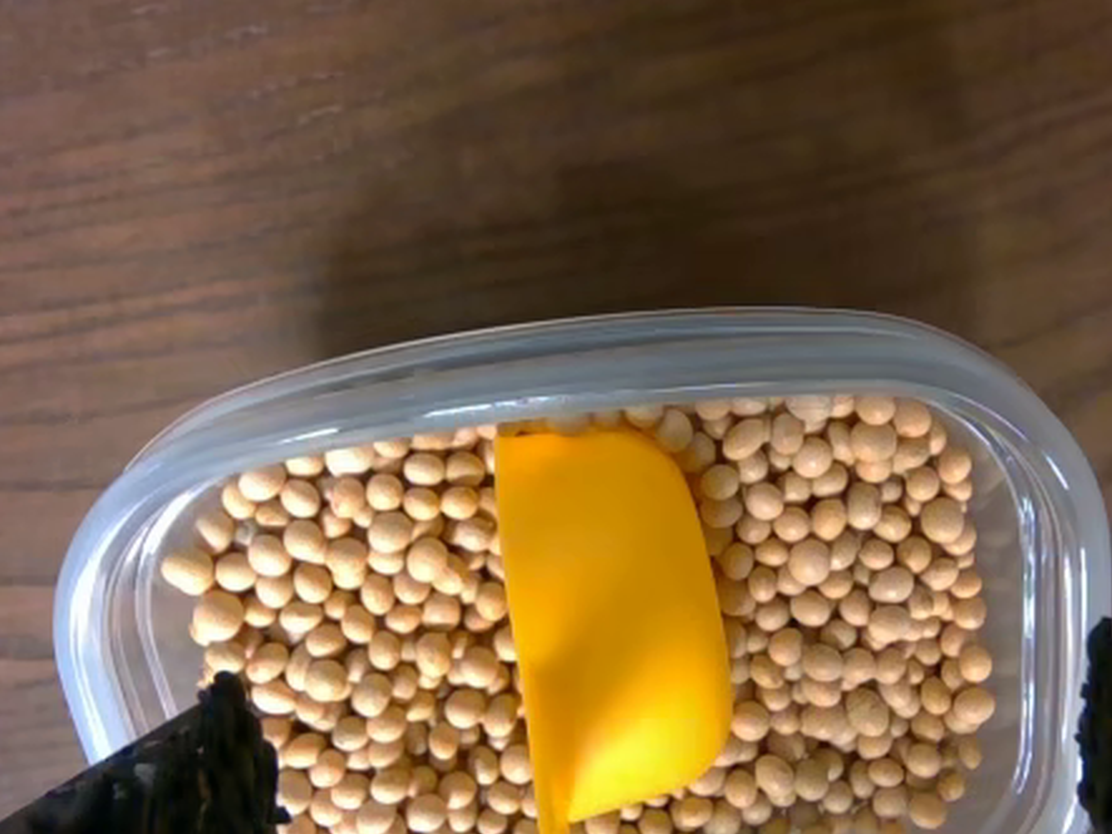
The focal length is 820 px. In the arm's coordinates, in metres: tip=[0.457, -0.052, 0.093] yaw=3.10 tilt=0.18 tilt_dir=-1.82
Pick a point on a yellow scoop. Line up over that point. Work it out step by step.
Yellow scoop: pixel (608, 568)
Going straight down, the gripper lands at: (639, 615)
Offset right in the image ≈ -0.004 m
Offset up in the image ≈ 0.008 m
Image right, in the arm's axes = (cos(yaw), sin(yaw)) = (cos(3.10), sin(3.10)) = (-0.999, 0.042)
Image up, in the arm's axes = (-sin(yaw), cos(yaw)) = (-0.042, -0.999)
Move = offset right · image right + offset up · image up = -0.004 · (-0.999, 0.042) + 0.008 · (-0.042, -0.999) = (0.004, -0.008) m
New position = tip + move = (0.457, -0.052) + (0.004, -0.008) = (0.461, -0.060) m
Length of the move = √(0.004² + (-0.008)²) = 0.009 m
Already lined up (within 0.02 m)? 0.009 < 0.02, so yes
